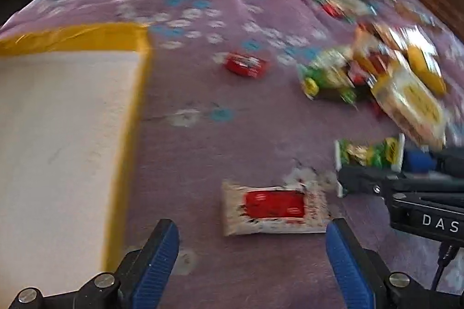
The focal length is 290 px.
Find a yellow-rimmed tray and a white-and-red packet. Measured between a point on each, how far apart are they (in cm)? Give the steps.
Yellow-rimmed tray: pixel (126, 124), depth ≈ 16.6 cm
White-and-red packet: pixel (273, 207), depth ≈ 18.4 cm
Offset in the image plane ≈ 10.7 cm
Depth offset = 18.4 − 16.6 = 1.8 cm
Distance = √(offset in the image plane² + depth offset²) = √(10.7² + 1.8²) = 10.9 cm
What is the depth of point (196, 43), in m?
0.309
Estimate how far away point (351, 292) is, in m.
0.081
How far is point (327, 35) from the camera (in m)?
0.362
